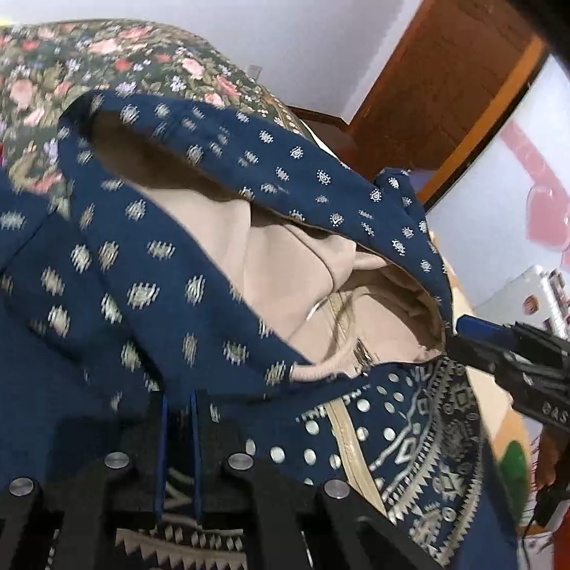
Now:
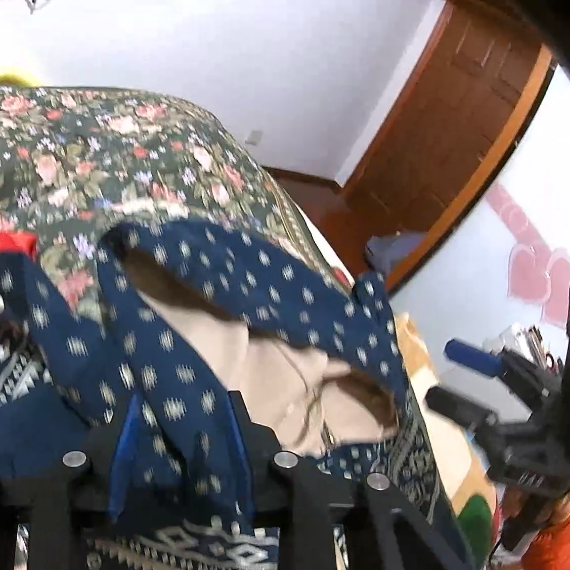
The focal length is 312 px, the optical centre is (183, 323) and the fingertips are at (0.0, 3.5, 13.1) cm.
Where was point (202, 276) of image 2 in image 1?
[185, 140]
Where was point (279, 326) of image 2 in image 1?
[291, 205]
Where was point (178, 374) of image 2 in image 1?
[152, 252]
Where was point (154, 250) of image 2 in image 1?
[122, 110]
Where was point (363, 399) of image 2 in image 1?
[400, 311]
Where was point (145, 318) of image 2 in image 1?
[109, 187]
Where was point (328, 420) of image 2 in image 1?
[361, 332]
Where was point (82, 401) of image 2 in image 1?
[16, 291]
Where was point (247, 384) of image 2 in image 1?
[253, 275]
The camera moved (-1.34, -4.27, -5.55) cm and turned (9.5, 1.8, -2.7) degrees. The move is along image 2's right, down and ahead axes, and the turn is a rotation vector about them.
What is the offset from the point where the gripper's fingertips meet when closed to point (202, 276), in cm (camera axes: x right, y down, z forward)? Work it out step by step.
Same point in image 1: (185, 140)
Lens distortion: too large to triangulate
Depth ≈ 22.7 cm
Right of the camera = (x − centre x) × depth ÷ focal length = (202 − 183) × 22.7 ÷ 312 = 1.4 cm
Down from the camera = (y − centre y) × depth ÷ focal length = (276 − 323) × 22.7 ÷ 312 = -3.4 cm
Offset = (right, down, depth) − fingertips = (1.4, -3.4, 22.7) − (0.0, 3.5, 13.1) = (1.4, -6.9, 9.6) cm
Between the fingers? no
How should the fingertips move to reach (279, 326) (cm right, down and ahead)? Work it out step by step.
Same point in image 1: (291, 205)
Lens distortion: too large to triangulate
Depth ≈ 23.9 cm
Right of the camera ≈ 7.6 cm
Down from the camera ≈ 0.3 cm
Offset = (right, down, depth) − fingertips = (7.6, 0.3, 23.9) − (0.0, 3.5, 13.1) = (7.6, -3.2, 10.8) cm
Between the fingers? no
